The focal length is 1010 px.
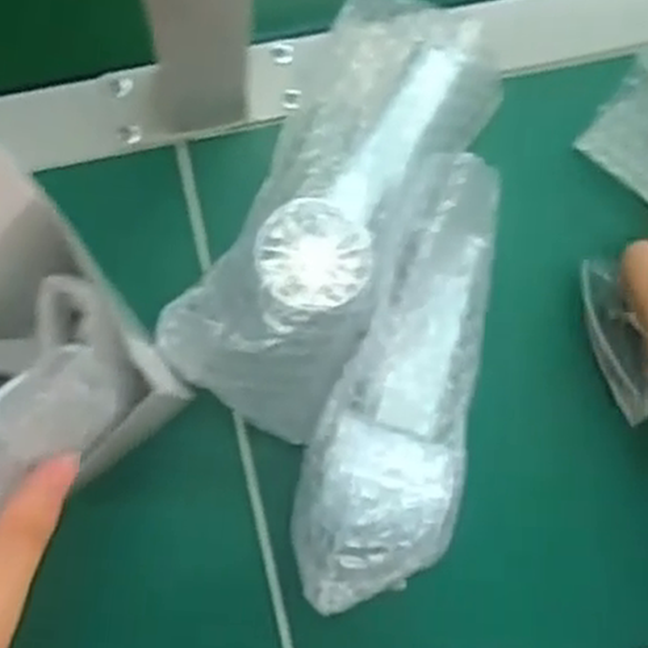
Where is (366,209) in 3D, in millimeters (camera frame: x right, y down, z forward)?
(19, -52, 453)

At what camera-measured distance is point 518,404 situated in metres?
0.518

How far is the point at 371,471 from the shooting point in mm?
438

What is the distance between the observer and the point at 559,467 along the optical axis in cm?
51.5

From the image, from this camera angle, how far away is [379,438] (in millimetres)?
438

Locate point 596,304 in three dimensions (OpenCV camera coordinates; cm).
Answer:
(13.7, -1.0, 50.9)

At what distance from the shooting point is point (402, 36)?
18.53 inches

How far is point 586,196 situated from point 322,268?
15.3 centimetres

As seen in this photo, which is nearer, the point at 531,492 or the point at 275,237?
the point at 275,237

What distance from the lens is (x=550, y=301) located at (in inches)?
20.31

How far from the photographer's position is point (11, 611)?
30.3 cm

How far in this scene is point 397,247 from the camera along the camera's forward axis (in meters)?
0.435

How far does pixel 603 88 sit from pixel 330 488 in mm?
239

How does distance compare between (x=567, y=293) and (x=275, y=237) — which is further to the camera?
(x=567, y=293)

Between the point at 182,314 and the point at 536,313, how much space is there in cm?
18.6

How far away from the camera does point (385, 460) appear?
43.9 cm

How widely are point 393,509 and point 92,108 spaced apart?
0.839 feet

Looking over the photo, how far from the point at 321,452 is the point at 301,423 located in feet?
0.093

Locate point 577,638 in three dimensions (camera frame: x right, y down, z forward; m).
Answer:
(0.125, 0.154, 0.503)

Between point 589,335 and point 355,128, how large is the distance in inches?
6.29

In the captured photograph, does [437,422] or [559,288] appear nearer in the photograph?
[437,422]
